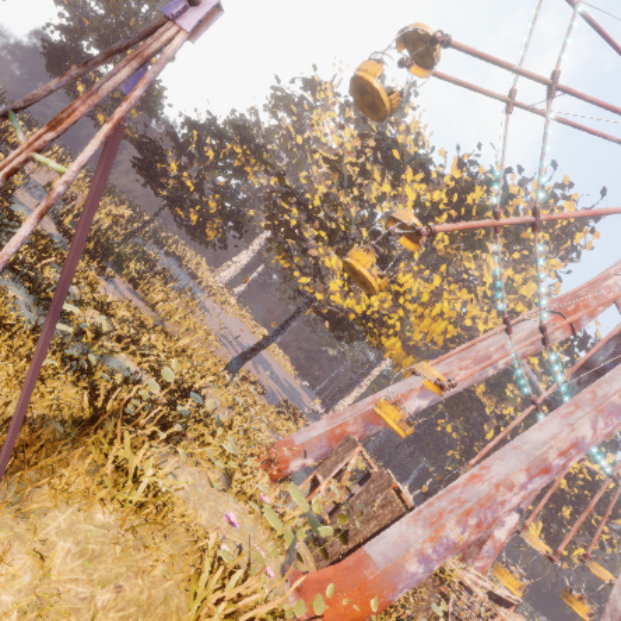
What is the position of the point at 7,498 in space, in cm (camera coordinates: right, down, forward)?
(-411, 259, 615)

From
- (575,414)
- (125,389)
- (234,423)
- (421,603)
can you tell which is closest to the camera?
(125,389)

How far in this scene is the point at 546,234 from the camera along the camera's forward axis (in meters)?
47.5

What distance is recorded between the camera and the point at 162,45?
424 cm

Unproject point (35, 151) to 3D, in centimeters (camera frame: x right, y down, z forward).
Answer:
(-232, -132, 407)

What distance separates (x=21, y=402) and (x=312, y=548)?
11.7 meters

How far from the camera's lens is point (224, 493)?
13.3 metres

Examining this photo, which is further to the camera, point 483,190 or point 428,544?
point 483,190

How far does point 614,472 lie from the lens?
19113 millimetres

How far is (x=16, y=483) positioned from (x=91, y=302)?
36.9 ft

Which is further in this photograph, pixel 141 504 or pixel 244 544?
pixel 244 544

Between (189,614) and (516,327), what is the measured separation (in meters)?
19.8

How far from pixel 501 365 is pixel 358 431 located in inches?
302

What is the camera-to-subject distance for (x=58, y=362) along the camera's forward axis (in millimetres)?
10466

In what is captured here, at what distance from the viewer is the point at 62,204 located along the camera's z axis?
28599 millimetres

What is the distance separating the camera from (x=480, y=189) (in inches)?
1059

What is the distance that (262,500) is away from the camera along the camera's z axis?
12540mm

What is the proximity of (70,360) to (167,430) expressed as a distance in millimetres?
3261

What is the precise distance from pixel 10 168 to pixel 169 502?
5.83 metres

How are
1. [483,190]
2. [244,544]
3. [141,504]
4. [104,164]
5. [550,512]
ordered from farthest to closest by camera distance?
[550,512], [483,190], [244,544], [141,504], [104,164]

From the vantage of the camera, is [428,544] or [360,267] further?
[360,267]

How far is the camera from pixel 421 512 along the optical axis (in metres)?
12.9

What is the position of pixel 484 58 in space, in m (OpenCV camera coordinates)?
(5.42, -7.70, 14.18)
